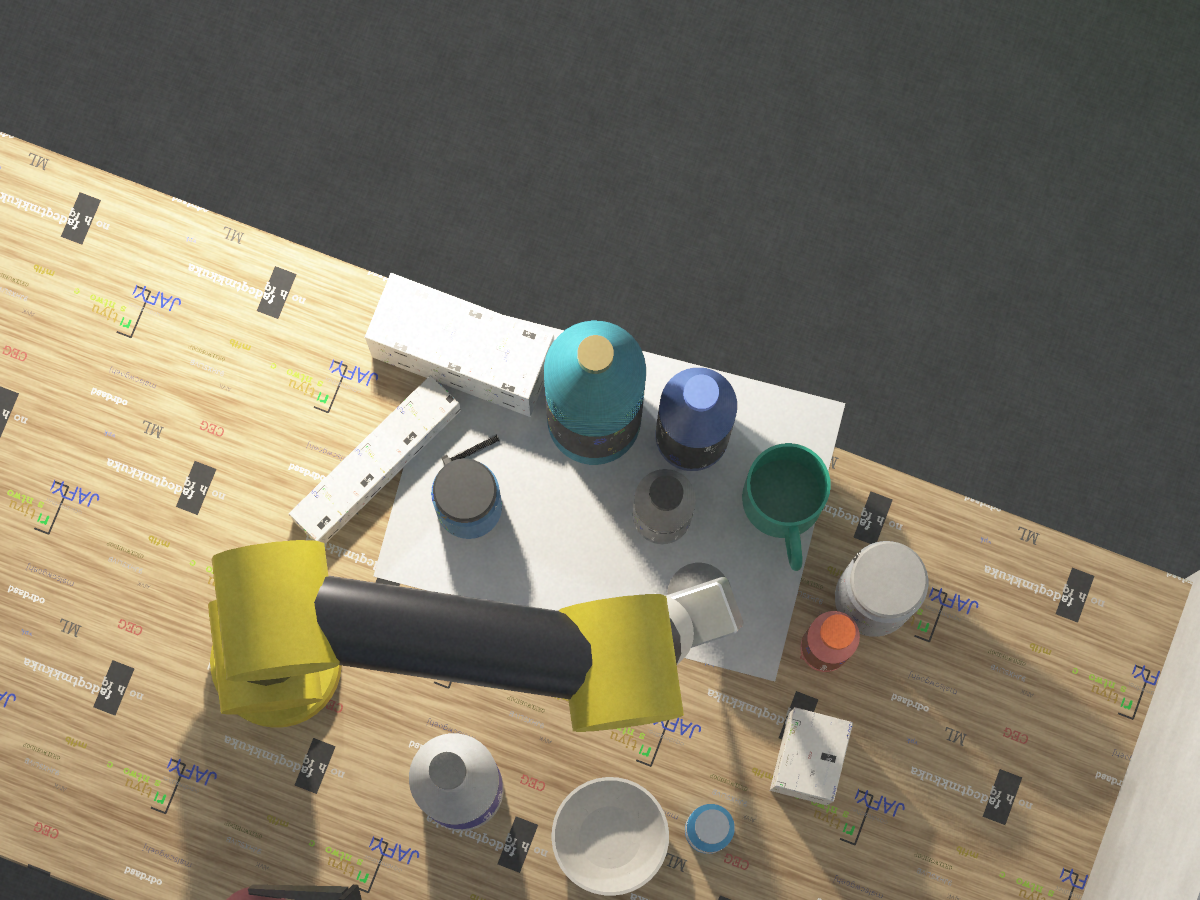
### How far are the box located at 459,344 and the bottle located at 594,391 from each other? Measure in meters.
0.23 meters.

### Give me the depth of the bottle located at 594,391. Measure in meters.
2.47 meters.

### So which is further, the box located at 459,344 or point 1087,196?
Point 1087,196.

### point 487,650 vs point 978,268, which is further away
Point 978,268.

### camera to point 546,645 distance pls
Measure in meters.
2.32 meters.

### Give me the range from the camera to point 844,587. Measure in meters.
2.61 meters.

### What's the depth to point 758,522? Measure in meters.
2.69 meters.

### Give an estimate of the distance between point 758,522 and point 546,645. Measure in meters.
0.42 meters.

